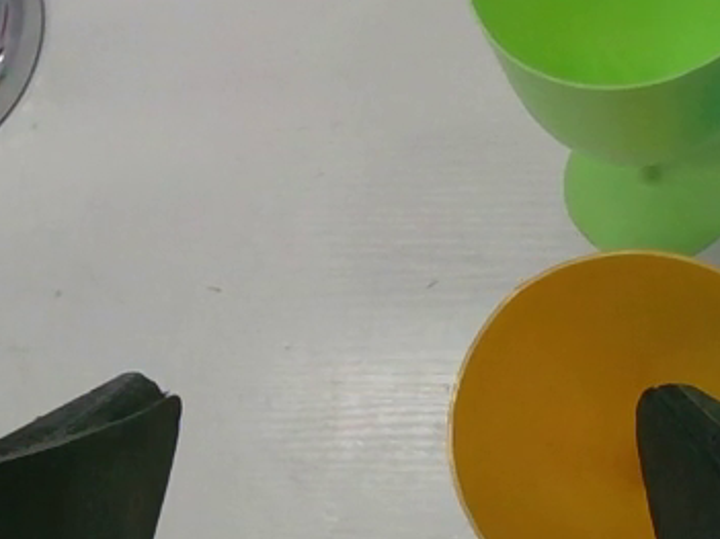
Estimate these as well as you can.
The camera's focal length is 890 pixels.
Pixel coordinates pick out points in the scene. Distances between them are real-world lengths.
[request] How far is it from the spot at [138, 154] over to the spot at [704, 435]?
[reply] Somewhere around 15.6 inches.
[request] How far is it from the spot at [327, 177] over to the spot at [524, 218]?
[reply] Somewhere around 3.9 inches.
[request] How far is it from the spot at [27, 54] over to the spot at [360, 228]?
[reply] Somewhere around 9.1 inches.
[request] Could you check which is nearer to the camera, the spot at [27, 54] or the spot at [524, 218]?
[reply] the spot at [524, 218]
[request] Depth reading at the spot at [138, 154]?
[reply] I'd say 18.5 inches.
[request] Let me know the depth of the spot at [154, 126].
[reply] Around 18.6 inches.
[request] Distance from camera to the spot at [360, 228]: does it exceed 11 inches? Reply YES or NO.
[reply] YES
